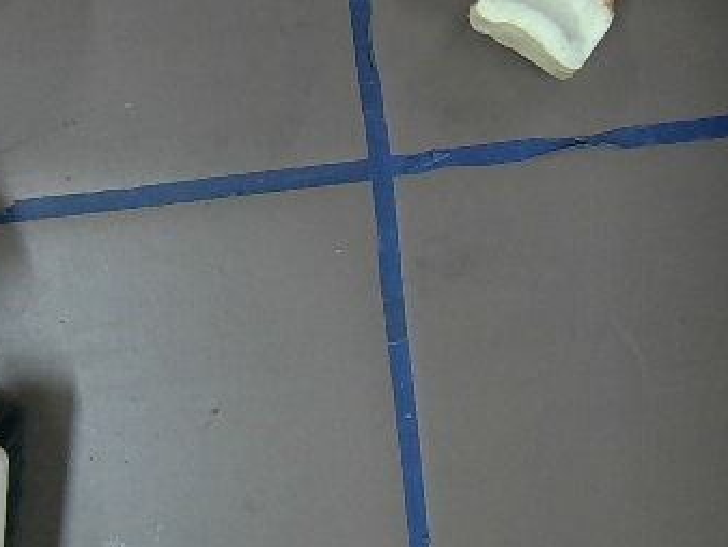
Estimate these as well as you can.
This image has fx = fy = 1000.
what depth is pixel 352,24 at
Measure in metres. 0.452 metres.
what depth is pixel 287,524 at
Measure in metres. 0.500 metres.
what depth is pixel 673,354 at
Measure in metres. 0.484 metres.
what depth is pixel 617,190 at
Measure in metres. 0.468 metres.
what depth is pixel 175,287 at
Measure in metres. 0.476 metres.
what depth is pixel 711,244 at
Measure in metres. 0.473 metres.
